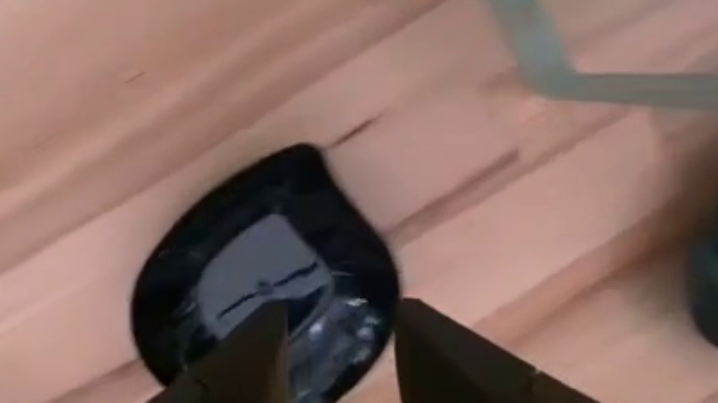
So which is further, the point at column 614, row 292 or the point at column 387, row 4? The point at column 614, row 292
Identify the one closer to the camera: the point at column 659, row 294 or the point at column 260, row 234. The point at column 260, row 234
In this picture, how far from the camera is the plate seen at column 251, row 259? Approx. 18.3 centimetres
